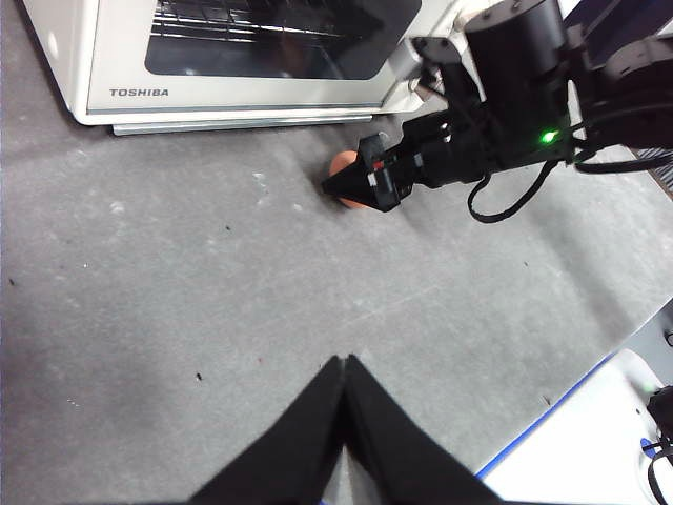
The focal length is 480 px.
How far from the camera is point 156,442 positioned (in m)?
0.28

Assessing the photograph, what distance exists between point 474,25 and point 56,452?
35.3cm

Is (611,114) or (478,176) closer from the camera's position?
(611,114)

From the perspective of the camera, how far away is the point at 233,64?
0.36 meters

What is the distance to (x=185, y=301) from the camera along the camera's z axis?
0.33m

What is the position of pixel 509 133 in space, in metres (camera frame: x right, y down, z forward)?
(0.117, -0.086, 0.341)

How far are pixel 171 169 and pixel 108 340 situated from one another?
15.1 cm

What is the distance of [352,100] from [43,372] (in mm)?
355

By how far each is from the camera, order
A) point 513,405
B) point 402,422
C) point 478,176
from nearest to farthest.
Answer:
1. point 402,422
2. point 478,176
3. point 513,405

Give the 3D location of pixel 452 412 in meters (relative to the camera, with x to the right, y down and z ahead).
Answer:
(0.088, 0.131, 0.391)

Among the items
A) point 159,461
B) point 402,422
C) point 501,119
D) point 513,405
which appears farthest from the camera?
point 513,405

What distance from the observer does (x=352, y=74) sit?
17.59 inches

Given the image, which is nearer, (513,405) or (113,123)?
(113,123)

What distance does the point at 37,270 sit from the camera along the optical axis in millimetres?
297

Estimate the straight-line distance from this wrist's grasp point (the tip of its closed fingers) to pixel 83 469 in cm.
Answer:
21.1

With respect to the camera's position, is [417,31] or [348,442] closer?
[348,442]

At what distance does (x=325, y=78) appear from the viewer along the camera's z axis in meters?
0.43

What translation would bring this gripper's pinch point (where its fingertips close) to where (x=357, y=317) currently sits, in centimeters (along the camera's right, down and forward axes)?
(0.9, 2.4, 27.4)

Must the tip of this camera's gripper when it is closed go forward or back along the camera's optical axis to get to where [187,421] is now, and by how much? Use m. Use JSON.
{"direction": "forward", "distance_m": 0.170}

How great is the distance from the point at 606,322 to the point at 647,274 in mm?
174

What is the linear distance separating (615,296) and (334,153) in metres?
0.40

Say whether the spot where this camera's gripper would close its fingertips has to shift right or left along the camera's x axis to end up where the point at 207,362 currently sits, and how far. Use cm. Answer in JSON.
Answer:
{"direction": "left", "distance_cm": 9.2}

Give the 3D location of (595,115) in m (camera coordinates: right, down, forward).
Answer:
(0.161, -0.089, 0.308)

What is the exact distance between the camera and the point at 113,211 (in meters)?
0.34

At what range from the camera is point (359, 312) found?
39.9 centimetres

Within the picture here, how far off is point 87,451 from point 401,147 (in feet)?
1.04

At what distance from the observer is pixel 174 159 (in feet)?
1.29
